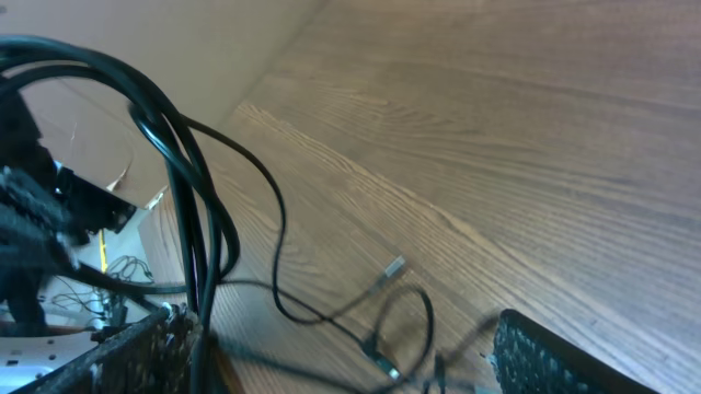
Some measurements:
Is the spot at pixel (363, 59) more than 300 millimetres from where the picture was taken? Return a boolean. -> true
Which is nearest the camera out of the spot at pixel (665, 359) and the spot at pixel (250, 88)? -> the spot at pixel (665, 359)
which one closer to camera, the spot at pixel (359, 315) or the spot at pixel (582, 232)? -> the spot at pixel (582, 232)
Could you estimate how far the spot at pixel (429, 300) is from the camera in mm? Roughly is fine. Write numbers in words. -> three hundred ninety-four millimetres
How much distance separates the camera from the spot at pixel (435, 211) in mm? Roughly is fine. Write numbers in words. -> four hundred forty-eight millimetres
